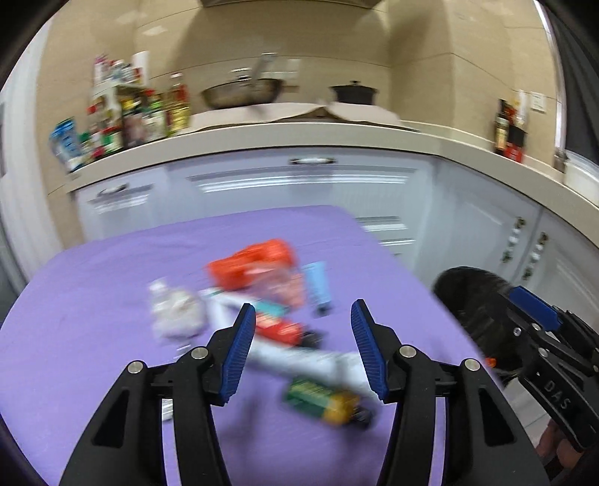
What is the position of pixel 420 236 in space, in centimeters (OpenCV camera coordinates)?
(43.2, -5.4, 77.0)

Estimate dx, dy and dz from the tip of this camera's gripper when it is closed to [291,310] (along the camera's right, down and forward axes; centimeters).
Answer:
(-1.2, 2.6, 10.1)

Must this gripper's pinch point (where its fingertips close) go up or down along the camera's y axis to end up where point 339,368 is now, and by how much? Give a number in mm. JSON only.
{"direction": "down", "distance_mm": 51}

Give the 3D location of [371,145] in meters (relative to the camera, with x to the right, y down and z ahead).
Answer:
(0.185, -0.283, 0.554)

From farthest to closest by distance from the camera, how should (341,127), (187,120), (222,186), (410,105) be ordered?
1. (410,105)
2. (187,120)
3. (222,186)
4. (341,127)

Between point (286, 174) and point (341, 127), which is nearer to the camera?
point (341, 127)

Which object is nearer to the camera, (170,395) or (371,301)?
(170,395)

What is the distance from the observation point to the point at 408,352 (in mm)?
73

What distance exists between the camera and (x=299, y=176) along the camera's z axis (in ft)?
1.949

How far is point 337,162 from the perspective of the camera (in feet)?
1.913

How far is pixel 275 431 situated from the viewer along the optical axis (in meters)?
0.129

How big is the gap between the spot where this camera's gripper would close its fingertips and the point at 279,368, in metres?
0.061

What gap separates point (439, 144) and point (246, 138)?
0.566m

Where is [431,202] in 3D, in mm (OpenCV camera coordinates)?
(442, -167, 694)

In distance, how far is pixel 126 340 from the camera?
18.3 centimetres

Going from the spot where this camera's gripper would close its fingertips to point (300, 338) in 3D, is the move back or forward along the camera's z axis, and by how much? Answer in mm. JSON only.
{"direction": "forward", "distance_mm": 55}

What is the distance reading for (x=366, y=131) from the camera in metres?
0.528

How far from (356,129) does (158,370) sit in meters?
0.613

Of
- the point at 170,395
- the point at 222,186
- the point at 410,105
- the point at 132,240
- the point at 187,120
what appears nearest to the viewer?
the point at 170,395

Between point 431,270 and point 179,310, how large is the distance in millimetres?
797

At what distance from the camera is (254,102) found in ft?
2.088

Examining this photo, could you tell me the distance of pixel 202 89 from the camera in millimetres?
822

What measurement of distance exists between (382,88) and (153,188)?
3.774 ft

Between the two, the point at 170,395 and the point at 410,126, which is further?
the point at 410,126

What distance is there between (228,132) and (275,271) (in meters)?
0.428

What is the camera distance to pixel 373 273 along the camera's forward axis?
0.934ft

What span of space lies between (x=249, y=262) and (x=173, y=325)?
0.103 m
